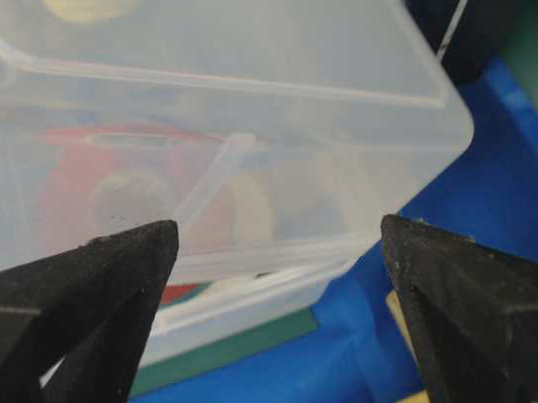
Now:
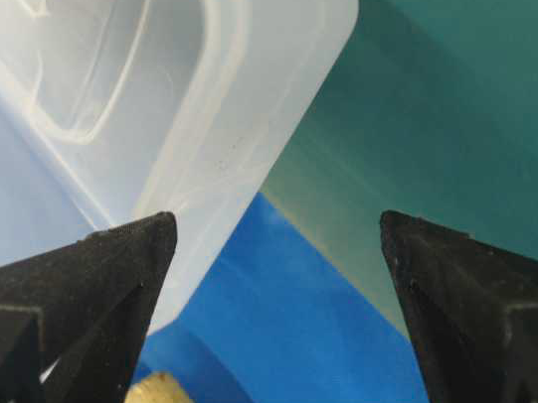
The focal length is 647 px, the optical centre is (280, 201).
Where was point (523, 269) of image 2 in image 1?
on the gripper
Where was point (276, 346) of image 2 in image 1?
out of view
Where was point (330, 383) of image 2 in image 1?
out of view
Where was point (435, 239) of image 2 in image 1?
on the gripper
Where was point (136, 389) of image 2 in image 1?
hidden
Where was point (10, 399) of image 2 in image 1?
on the gripper
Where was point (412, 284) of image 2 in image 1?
on the gripper
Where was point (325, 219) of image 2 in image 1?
out of view
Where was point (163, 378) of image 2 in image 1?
hidden
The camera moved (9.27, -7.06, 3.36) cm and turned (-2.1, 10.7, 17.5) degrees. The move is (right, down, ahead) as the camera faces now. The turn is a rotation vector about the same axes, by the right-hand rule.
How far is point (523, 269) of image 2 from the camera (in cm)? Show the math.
Match in image 1: it moves with the camera, so can't triangulate
Estimated depth ≈ 10.6 cm
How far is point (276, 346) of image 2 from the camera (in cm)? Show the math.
Match in image 1: out of view, so can't triangulate
Estimated depth ≈ 33.0 cm
